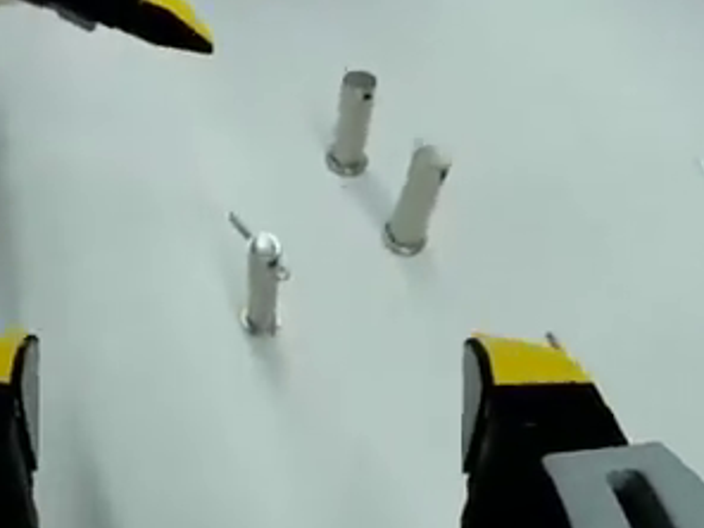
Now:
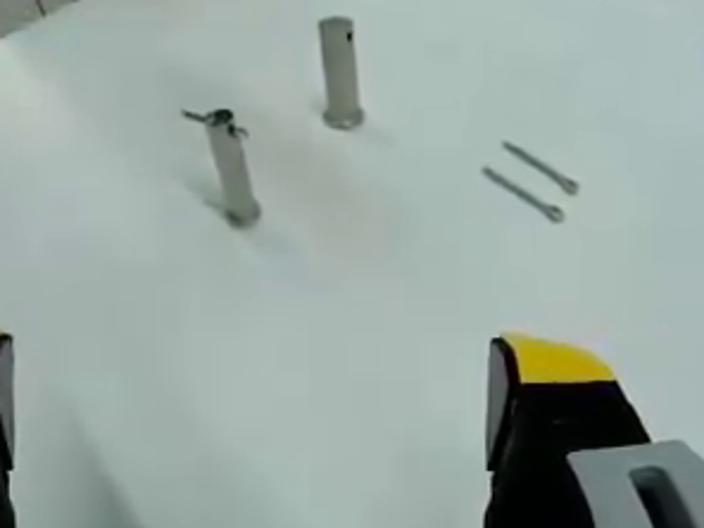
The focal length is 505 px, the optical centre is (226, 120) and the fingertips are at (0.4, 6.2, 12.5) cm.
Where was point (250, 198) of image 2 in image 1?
[272, 321]
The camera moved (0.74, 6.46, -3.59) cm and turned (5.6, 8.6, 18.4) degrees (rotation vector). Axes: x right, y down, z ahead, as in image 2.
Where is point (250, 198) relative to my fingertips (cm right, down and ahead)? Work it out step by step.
Match in image 1: (272, 321)
Lens distortion: small
Corrected for the turn = (272, 321) rotated by (-5.6, -8.6, -18.4) degrees = (269, 363)
Parallax in y = 363 - 198 = 165 px
Pixels from centre = 363 - 120 = 243 px
Depth = (focal length · move down - pixels from centre · move ahead) / parallax = (505 · 6.46 - 243 · (-3.59)) / 165 = (3262.3 - (-872.37)) / 165 = 4134.67 / 165 = 25.1 cm
Right of the camera = (x - centre x) · depth / focal length = (250 - 226) · 25.1 / 505 = 1.2 cm
Down from the camera = (y - centre y) · depth / focal length = (198 - 120) · 25.1 / 505 = 3.9 cm
From the fingertips = (right, down, depth) - fingertips = (1.2, 3.9, 25.1) - (0.4, 6.2, 12.5) = (0.8, -2.3, 12.6) cm
Would the fingertips close on that exact spot? no
